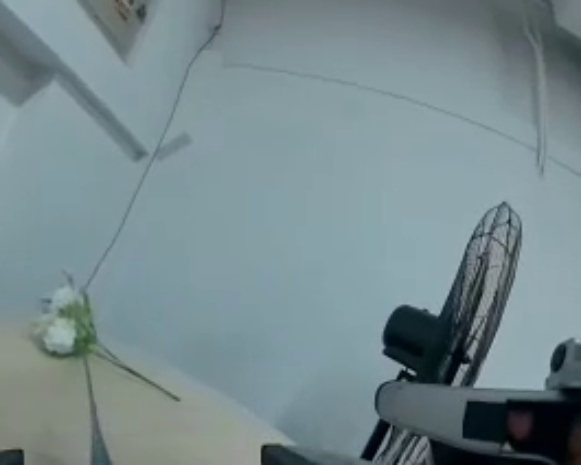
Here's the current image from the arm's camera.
I want to know how far the spot at pixel x=152, y=130 is from the camera. Roughly is fine. Roughly 1.5 meters
quick q: the spot at pixel x=356, y=439 farther from cam than the spot at pixel x=446, y=209? (Y/N) N
Find the distance between the spot at pixel x=386, y=213 and the camera. Roughly is fine. Roughly 1.6 meters
Can you tell if the spot at pixel x=389, y=371 is more than 0.89 meters away from the camera? (Y/N) Y
If I'm looking through this camera, how far away is the spot at pixel x=165, y=7? Roughly is fine. Roughly 1.4 meters
